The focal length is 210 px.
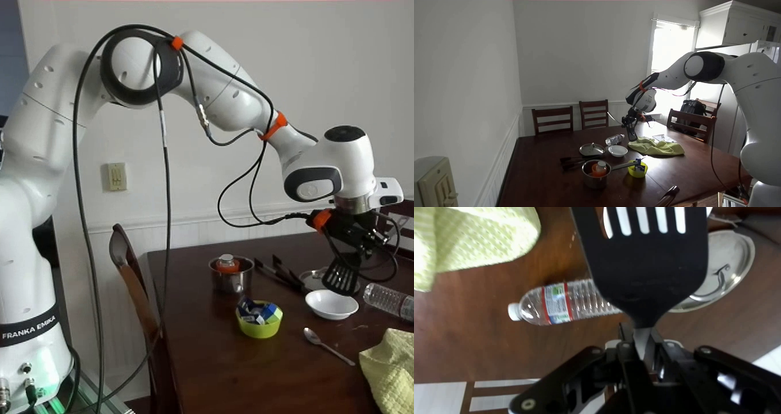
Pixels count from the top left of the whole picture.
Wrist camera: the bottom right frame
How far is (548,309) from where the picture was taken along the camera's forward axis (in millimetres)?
317

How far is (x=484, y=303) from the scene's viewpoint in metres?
0.364

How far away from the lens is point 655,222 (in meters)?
0.114

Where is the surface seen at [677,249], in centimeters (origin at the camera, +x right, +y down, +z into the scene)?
(4.4, -3.5, 11.9)

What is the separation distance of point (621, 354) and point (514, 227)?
0.212m

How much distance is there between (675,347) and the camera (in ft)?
0.415

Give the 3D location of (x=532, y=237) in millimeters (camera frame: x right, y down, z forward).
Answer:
(-83, -93, 265)

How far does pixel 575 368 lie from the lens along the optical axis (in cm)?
10.3

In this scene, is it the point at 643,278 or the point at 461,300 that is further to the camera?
the point at 461,300

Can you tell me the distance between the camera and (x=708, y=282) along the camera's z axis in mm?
389

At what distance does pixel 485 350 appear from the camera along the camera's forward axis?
472 millimetres

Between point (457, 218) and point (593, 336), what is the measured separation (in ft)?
1.109

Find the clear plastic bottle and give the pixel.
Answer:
[584,299]

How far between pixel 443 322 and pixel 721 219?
48.7cm

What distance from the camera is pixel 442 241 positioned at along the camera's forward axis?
264 millimetres

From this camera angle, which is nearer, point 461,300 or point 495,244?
point 495,244

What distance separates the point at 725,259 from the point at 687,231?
0.302 m

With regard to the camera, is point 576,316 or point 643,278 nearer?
point 643,278
